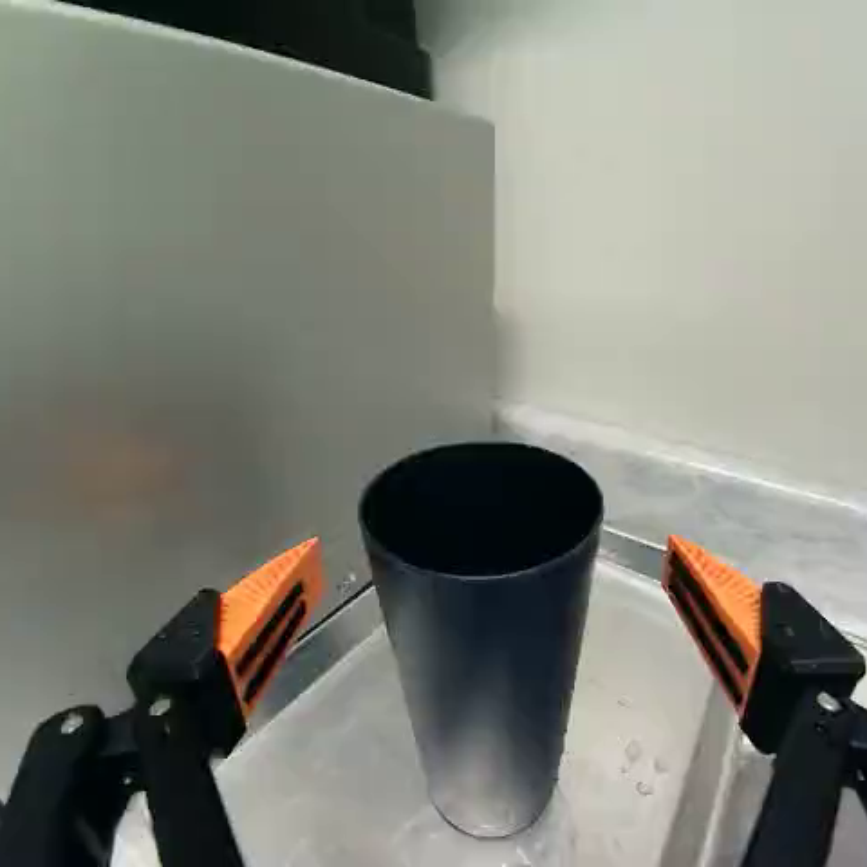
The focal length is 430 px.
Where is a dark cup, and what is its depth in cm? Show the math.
Pixel: (479, 531)
Edges: (464, 445), (551, 794)
Size in pixels = sqrt((551 - 464)**2 + (794 - 445)**2) = 360 px
True size ~ 16.9 cm
Depth = focal length * true size / size in pixels = 430 * 16.9 / 360 = 20.2 cm
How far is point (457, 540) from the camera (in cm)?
21.0
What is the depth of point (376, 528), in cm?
15.9
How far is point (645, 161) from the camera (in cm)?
30.9
